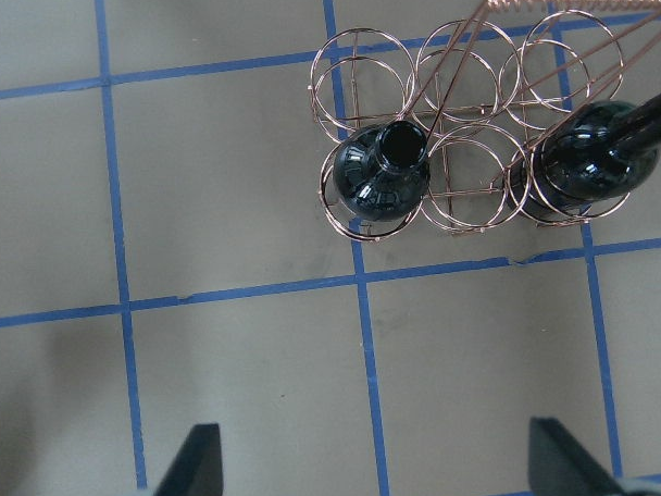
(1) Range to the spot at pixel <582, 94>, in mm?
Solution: approximately 527 mm
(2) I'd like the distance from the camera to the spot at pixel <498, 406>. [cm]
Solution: approximately 52 cm
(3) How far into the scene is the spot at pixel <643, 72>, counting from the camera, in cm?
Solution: approximately 53 cm
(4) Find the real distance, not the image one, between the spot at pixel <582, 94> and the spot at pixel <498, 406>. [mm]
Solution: approximately 336 mm
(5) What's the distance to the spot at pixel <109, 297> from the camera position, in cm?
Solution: approximately 52 cm
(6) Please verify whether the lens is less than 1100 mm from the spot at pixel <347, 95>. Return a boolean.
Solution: true
